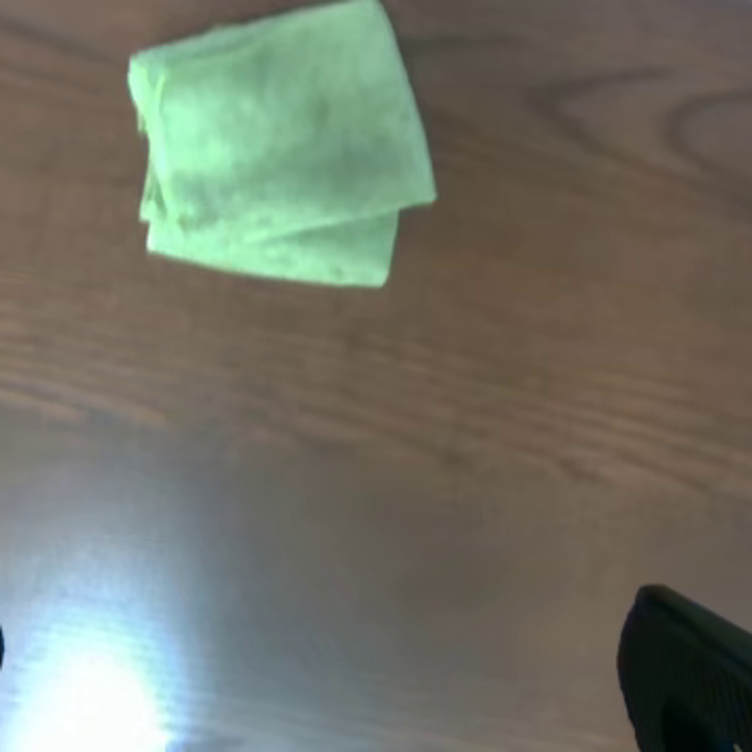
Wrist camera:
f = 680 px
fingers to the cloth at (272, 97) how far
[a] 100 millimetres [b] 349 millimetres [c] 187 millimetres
b
